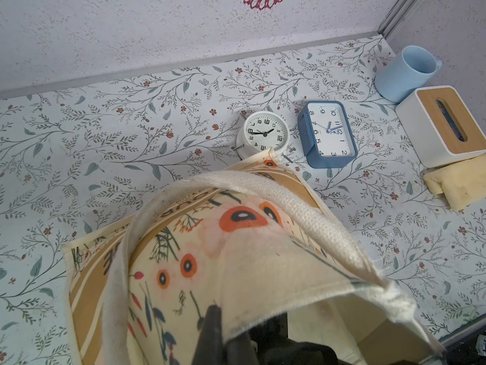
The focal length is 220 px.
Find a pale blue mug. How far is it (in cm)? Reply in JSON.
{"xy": [404, 72], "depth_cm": 52.5}
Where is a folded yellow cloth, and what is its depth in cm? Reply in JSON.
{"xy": [463, 181], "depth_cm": 49.7}
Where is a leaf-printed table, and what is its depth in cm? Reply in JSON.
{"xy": [65, 152], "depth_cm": 43.7}
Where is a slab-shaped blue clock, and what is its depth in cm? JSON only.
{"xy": [327, 133], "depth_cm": 48.4}
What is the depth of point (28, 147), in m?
0.432
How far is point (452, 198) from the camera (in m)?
0.485
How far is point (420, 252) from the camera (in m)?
0.453
